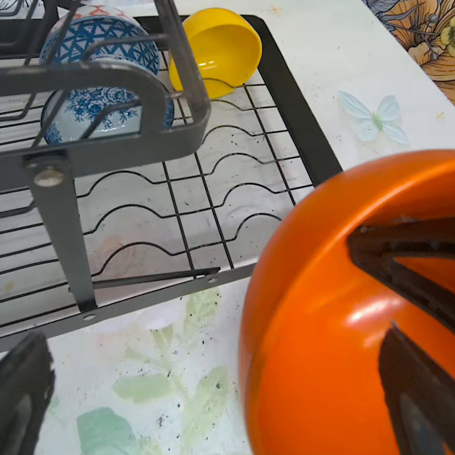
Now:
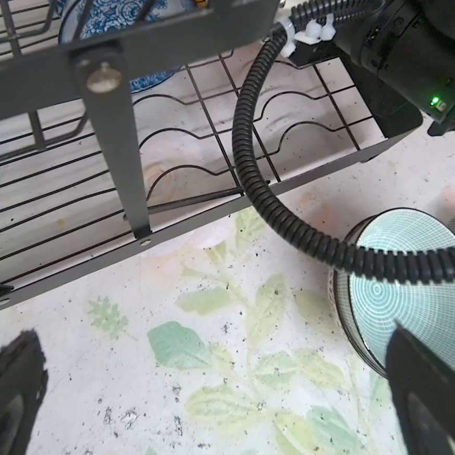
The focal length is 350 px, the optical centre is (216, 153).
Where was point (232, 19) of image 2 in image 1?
[161, 142]
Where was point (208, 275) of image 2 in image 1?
[150, 359]
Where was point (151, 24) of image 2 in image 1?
[92, 141]
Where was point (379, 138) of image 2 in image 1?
hidden
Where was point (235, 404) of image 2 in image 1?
out of view
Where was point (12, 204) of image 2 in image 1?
out of view
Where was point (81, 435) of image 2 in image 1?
out of view
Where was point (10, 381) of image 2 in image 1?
on the gripper
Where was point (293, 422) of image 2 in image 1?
out of view
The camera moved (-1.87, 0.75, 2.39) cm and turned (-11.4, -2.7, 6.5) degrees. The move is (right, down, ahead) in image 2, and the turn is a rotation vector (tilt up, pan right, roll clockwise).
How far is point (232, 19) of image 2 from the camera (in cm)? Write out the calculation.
Same point in image 1: (161, 142)
Lens distortion: small, but non-square pixels can throw off triangulation
Estimated depth ≈ 9.1 cm
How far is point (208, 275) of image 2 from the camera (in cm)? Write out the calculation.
Same point in image 1: (150, 359)
Lens distortion: small, but non-square pixels can throw off triangulation
Estimated depth ≈ 30.2 cm
